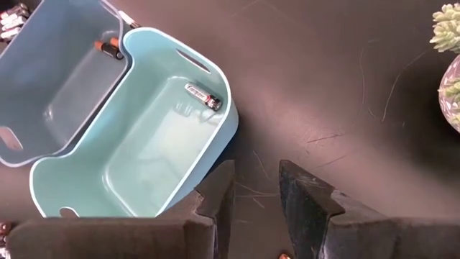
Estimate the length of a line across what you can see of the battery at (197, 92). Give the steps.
True span ≈ 5.1 cm
Endpoints: (185, 85), (220, 107)
Span in the image = √((220 − 185)² + (107 − 85)²) = 41 px
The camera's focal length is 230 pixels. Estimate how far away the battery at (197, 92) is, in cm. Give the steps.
Distance = focal length × true span ÷ span in the image = 230 × 5.1 ÷ 41 = 28.6 cm
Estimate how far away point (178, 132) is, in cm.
28.5
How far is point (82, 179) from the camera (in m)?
0.275
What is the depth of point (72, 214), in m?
0.236
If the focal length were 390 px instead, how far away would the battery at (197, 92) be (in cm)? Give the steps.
Distance = focal length × true span ÷ span in the image = 390 × 5.1 ÷ 41 = 48.5 cm
